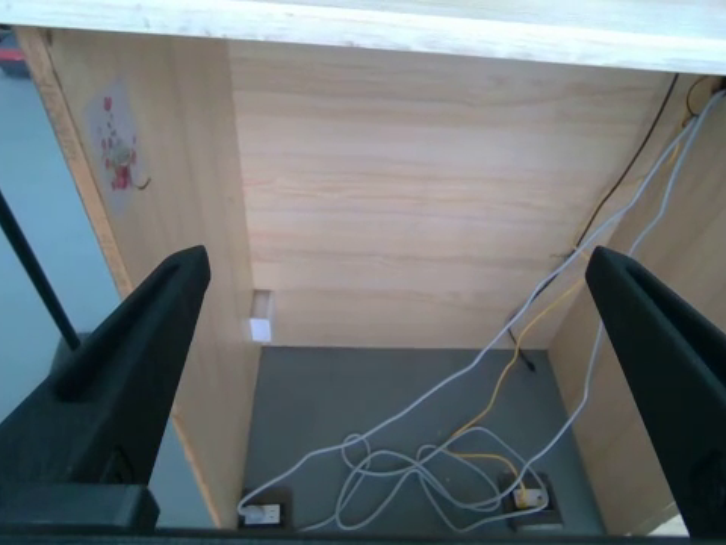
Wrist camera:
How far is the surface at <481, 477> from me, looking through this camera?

1.088 m

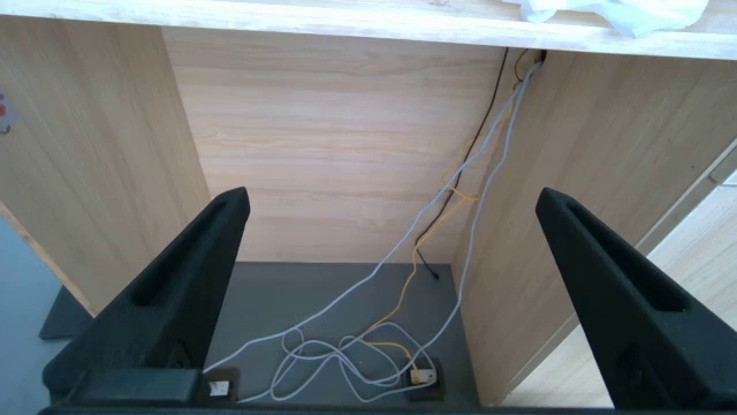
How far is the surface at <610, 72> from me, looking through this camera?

0.597 m

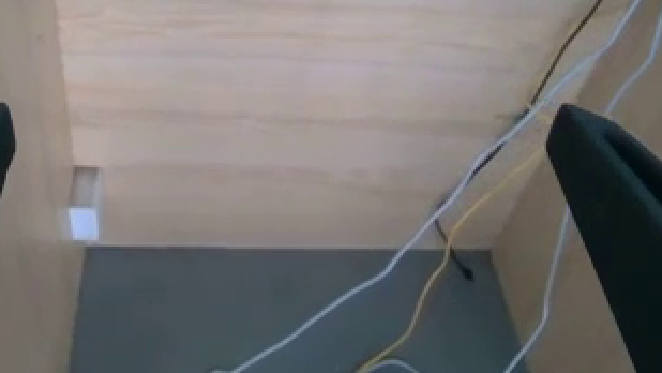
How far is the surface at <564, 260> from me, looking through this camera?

1.155 m

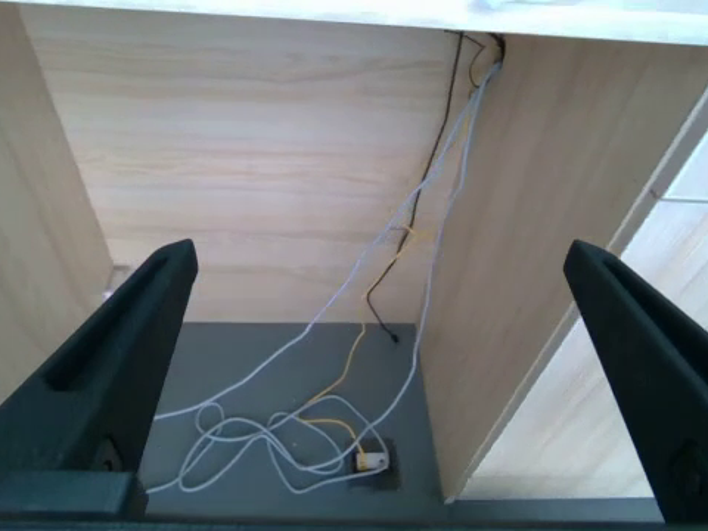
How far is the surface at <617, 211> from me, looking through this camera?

0.514 m

